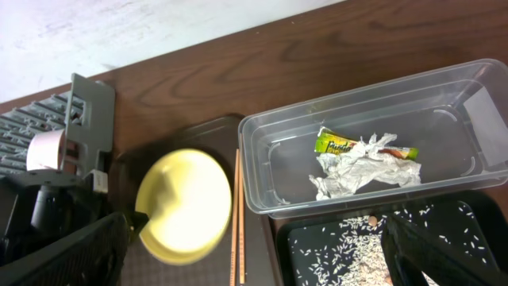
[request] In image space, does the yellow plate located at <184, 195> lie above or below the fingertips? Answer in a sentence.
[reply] The yellow plate located at <184, 195> appears above the fingertips in the photo.
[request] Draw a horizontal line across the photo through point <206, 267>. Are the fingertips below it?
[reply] No.
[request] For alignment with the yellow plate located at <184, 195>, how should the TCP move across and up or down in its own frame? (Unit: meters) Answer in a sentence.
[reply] The sideways and vertical offset from the gripper's axis to the yellow plate located at <184, 195> is 0.121 m left and 0.204 m down.
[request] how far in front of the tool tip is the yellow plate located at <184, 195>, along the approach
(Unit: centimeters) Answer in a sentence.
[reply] The forward distance from the fingertips along the gripper's pointing direction to the yellow plate located at <184, 195> is 30.4 cm.
